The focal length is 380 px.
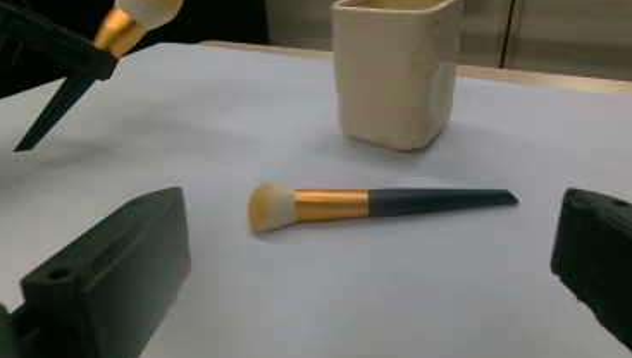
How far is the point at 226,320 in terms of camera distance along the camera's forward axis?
19.0 cm

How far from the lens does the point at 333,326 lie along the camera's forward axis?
18.1 centimetres

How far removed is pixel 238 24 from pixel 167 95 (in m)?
1.00

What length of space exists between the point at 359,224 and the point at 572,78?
38.1cm

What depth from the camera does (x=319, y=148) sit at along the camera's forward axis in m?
0.32

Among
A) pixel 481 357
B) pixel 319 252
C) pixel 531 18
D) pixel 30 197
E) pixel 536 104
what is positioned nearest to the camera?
pixel 481 357

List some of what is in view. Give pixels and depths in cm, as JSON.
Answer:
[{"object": "makeup brush", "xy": [376, 203], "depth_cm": 23.5}]

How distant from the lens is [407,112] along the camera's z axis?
0.27m

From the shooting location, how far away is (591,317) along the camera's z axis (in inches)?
6.55

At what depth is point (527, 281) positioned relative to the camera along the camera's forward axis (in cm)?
18.7

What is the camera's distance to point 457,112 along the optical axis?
0.35 m

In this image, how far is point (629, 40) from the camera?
1136 millimetres

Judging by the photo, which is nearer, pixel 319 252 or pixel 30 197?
pixel 319 252

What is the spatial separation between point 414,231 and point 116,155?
271 millimetres

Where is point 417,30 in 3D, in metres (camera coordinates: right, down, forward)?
(0.066, -0.096, 0.237)

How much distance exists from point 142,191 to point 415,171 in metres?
0.21

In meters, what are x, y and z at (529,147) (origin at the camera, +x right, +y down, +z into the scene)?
(0.169, -0.025, 0.286)

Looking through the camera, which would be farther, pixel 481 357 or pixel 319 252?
pixel 319 252
